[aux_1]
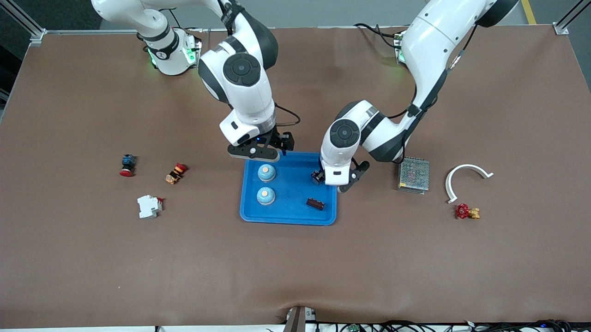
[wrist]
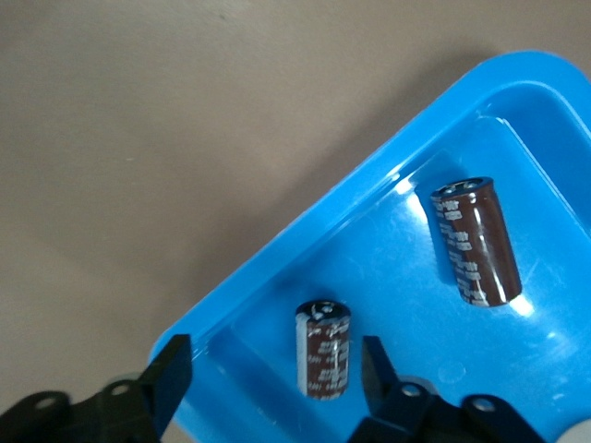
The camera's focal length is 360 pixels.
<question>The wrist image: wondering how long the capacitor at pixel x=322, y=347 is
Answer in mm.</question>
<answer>~53 millimetres.</answer>
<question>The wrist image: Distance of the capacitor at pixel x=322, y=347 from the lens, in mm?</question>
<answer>~187 millimetres.</answer>
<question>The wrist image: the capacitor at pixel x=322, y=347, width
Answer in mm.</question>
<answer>~28 millimetres.</answer>
